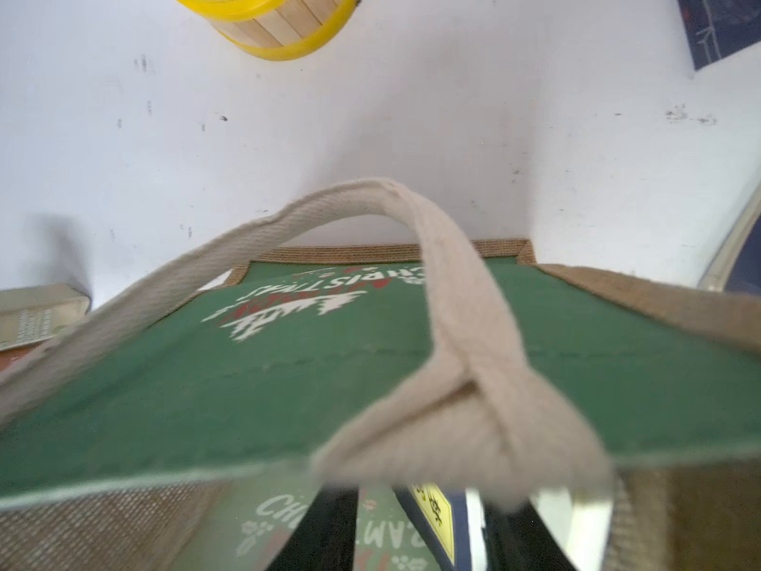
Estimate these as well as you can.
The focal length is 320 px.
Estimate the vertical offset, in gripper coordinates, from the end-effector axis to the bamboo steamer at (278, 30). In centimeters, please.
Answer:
It's 13.9 cm up.
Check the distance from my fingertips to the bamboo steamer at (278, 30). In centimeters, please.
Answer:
29.4 cm, roughly.
